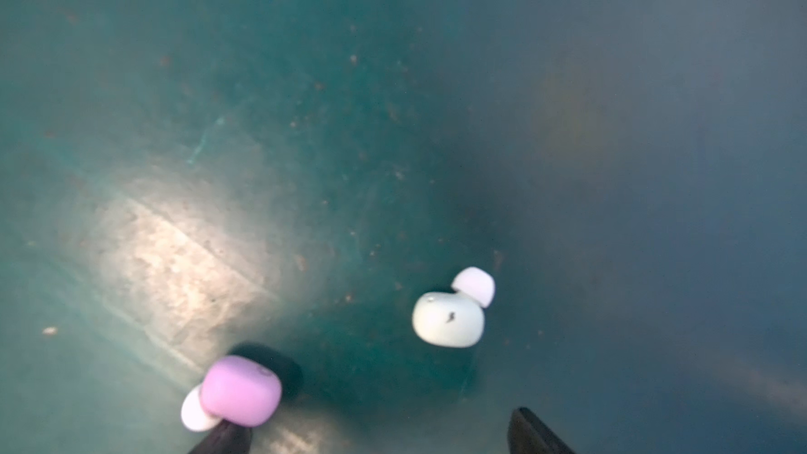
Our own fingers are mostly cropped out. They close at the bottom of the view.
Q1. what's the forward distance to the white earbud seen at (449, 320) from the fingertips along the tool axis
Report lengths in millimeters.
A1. 13 millimeters

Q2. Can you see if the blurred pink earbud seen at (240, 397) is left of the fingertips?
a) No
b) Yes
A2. b) Yes

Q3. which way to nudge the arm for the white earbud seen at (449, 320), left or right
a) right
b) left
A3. a) right

